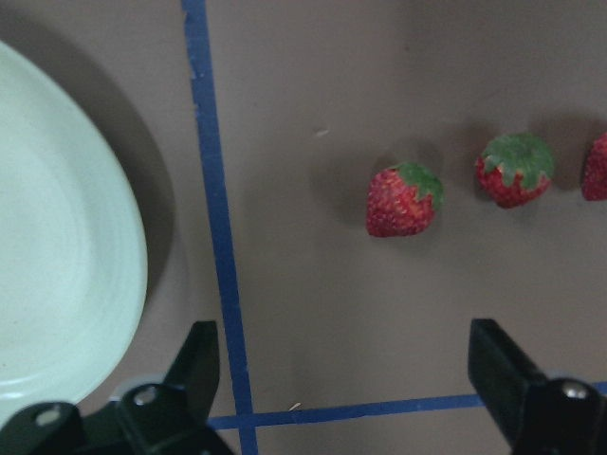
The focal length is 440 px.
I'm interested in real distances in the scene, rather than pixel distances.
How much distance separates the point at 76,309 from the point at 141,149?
8.6cm

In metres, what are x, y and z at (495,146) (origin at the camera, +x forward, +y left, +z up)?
(0.193, -0.080, 0.035)

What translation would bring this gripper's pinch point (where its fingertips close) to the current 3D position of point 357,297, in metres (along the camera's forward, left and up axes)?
(0.073, -0.012, 0.001)

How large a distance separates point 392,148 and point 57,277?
17.1cm

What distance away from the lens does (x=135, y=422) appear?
0.302 ft

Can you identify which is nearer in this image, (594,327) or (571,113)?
(571,113)

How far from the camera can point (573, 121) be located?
20.6 centimetres

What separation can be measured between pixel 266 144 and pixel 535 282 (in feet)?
0.52

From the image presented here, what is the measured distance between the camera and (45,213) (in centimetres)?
20.1

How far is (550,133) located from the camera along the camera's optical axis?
0.21 meters

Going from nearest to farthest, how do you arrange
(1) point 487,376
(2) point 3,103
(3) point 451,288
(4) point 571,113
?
(1) point 487,376 < (2) point 3,103 < (4) point 571,113 < (3) point 451,288

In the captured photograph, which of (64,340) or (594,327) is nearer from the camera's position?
(64,340)

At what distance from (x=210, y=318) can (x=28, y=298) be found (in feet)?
0.29

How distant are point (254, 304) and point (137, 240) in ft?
0.23

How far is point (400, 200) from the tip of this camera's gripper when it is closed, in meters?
0.06

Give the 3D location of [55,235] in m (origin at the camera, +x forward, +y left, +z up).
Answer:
(0.205, 0.118, -0.004)

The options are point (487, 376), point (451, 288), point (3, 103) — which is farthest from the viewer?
point (451, 288)

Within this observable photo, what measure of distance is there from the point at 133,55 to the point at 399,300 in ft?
0.56

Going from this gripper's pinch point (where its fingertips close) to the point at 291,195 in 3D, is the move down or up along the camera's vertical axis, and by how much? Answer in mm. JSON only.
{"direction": "up", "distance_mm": 53}

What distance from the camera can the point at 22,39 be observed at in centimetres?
18.1

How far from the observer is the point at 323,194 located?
0.697ft

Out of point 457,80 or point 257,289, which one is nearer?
point 457,80

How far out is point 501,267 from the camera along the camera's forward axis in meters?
0.23

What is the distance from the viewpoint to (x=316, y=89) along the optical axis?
0.20 m

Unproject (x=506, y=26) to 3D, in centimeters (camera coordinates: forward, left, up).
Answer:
(19.0, -8.4, 8.6)

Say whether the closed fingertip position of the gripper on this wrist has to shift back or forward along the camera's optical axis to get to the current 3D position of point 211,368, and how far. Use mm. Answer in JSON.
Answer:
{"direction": "back", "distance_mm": 24}

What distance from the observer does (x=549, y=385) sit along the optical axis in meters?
0.11
